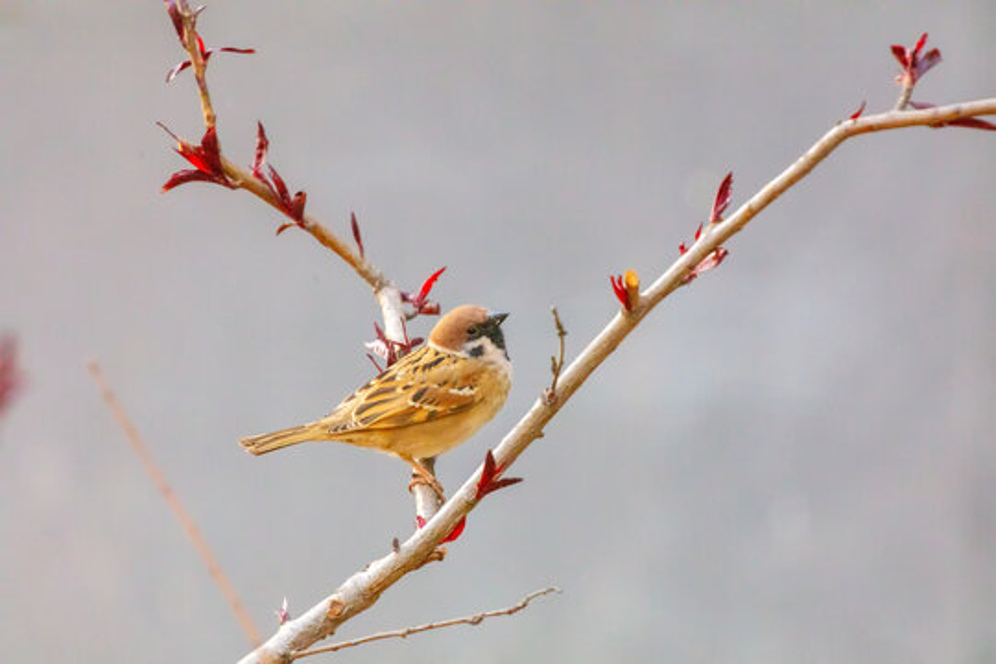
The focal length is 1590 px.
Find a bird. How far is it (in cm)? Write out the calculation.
Pixel: (419, 397)
Opposite edges: (257, 454), (508, 353)
Size in pixels = sqrt((508 - 257)^2 + (454 - 353)^2) = 271 px
True size: about 11.8 cm
Depth = focal length * true size / size in pixels = 1590 * 11.8 / 271 = 69.2 cm
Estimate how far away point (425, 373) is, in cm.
70.1
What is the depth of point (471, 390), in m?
0.698
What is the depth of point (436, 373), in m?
0.701
